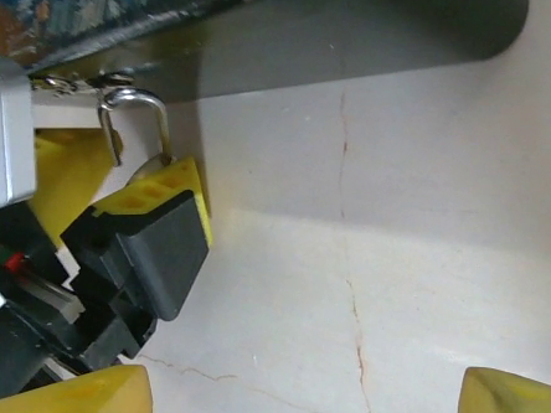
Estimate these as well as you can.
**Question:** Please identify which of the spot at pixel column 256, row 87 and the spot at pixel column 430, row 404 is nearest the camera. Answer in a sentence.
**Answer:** From the camera's viewpoint, the closer of the spot at pixel column 256, row 87 and the spot at pixel column 430, row 404 is the spot at pixel column 430, row 404.

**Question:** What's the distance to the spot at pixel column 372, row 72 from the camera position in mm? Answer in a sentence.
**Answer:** The spot at pixel column 372, row 72 is at a depth of 151 mm.

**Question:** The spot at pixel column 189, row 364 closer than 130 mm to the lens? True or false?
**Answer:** false

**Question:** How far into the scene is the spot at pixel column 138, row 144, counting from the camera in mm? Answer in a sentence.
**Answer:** The scene depth at the spot at pixel column 138, row 144 is 274 mm.

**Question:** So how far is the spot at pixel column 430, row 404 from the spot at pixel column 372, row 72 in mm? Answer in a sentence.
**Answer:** In the real scene, the spot at pixel column 430, row 404 and the spot at pixel column 372, row 72 are separated by 106 mm, point to point.

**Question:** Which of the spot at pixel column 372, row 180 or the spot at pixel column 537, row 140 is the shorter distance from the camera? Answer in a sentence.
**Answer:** When the spot at pixel column 372, row 180 and the spot at pixel column 537, row 140 are compared by distance to the camera, the closer is the spot at pixel column 537, row 140.

